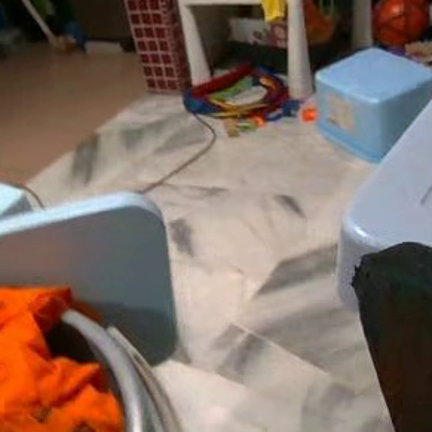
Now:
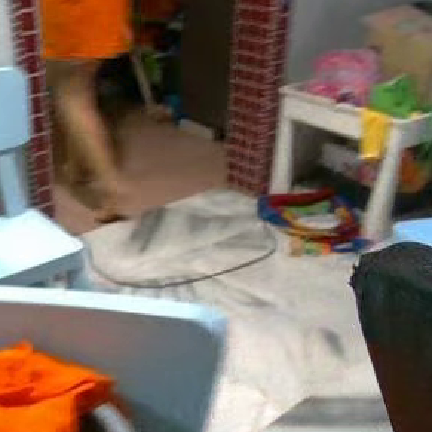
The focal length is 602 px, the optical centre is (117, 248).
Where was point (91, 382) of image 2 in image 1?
[47, 295]
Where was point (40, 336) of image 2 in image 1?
out of view
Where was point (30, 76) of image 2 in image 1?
out of view
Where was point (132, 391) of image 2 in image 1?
[94, 293]
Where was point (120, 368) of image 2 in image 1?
[75, 276]
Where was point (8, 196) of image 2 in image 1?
out of view
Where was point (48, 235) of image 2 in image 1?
out of view
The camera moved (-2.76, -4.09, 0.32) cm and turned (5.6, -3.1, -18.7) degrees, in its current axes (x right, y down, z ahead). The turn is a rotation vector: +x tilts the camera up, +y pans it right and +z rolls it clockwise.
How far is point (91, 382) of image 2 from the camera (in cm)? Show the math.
Same point in image 1: (47, 295)
Lens distortion: small
With the camera's turn undone = (47, 295) rotated by (-5.6, 3.1, 18.7) degrees = (58, 333)
Disparity in y = 333 - 382 = -49 px
Pixels from centre = 333 - 248 = 85 px
Depth = (focal length * move down - pixels from centre * move ahead) / disparity = (602 * (-4.09) - 85 * 0.32) / (-49) = (-2462.18 - 27.2) / (-49) = -2489.38 / (-49) = 50.8 cm
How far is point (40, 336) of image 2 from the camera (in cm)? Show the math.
Same point in image 1: out of view, so can't triangulate
Estimated depth: about 55.6 cm
